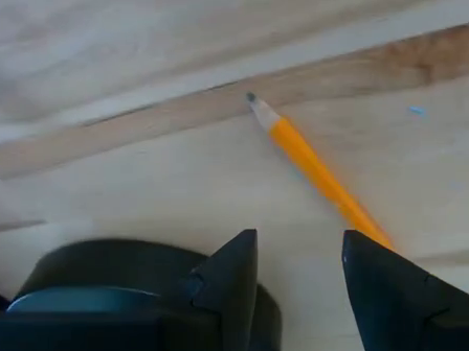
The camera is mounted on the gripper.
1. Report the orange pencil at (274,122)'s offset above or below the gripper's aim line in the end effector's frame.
up by 3.8 cm
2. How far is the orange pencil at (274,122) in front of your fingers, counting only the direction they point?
1.3 cm
